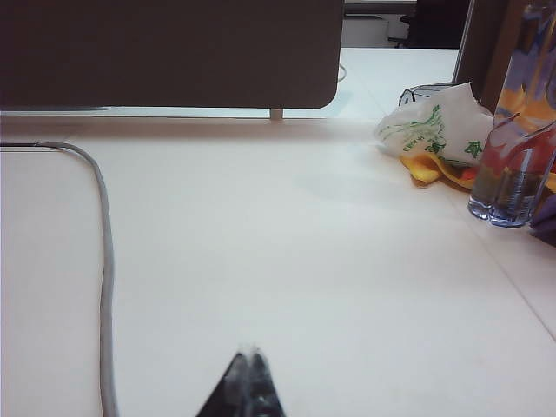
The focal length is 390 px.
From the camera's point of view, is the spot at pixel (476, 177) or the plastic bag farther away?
the plastic bag
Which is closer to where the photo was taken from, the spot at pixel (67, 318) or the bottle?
the spot at pixel (67, 318)
